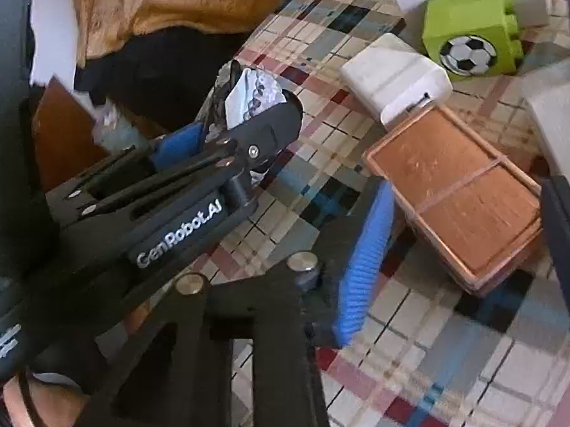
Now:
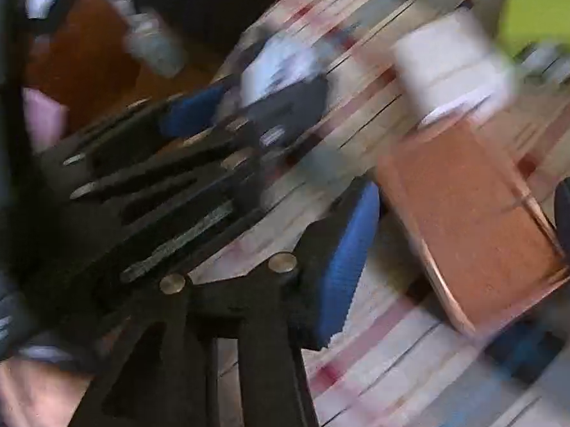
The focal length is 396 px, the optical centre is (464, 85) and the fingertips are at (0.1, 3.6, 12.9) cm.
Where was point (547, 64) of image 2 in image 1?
[468, 55]
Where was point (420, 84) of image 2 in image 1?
[368, 93]
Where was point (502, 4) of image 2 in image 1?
[423, 18]
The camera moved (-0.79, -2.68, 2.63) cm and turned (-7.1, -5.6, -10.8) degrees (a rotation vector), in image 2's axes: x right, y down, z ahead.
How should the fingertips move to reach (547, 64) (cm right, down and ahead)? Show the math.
Match in image 1: (468, 55)
Lens distortion: small
Without the rotation = (468, 55) rotated by (7.1, 5.6, 10.8) degrees = (517, 10)
Disparity in y = 10 - 64 = -54 px
Pixels from centre = 10 - 85 = -75 px
Depth = (focal length · move down - pixels from centre · move ahead) / disparity = (396 · (-2.68) - (-75) · 2.63) / (-54) = (-1061.28 - (-197.25)) / (-54) = -864.03 / (-54) = 16.0 cm
Right of the camera = (x - centre x) · depth / focal length = (547 - 464) · 16.0 / 396 = 3.4 cm
Down from the camera = (y - centre y) · depth / focal length = (64 - 85) · 16.0 / 396 = -0.8 cm
Offset = (right, down, depth) - fingertips = (3.4, -0.8, 16.0) - (0.1, 3.6, 12.9) = (3.3, -4.4, 3.1) cm
Would the fingertips close on that exact spot? no
